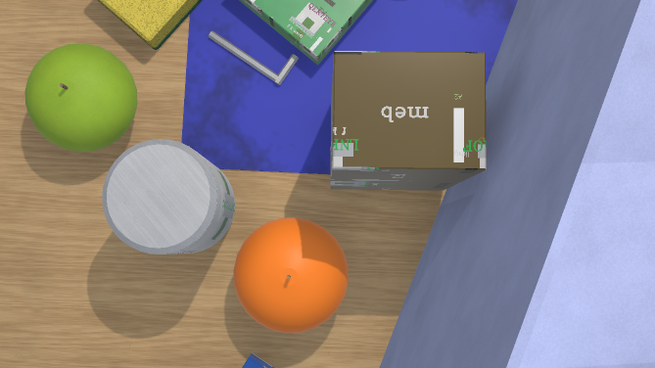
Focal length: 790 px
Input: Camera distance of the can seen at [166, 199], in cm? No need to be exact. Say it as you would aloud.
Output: Fifty centimetres.
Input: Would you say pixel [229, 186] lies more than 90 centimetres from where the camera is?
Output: No.
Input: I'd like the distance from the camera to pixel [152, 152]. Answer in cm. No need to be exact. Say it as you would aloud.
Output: Fifty centimetres.
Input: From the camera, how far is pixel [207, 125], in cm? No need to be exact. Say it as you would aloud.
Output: Sixty-one centimetres.
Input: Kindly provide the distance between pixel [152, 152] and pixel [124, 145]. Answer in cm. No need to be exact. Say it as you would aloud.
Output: Twelve centimetres.
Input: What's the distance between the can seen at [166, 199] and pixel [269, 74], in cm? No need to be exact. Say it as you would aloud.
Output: Sixteen centimetres.
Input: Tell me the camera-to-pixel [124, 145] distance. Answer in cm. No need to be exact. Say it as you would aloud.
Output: Sixty-one centimetres.
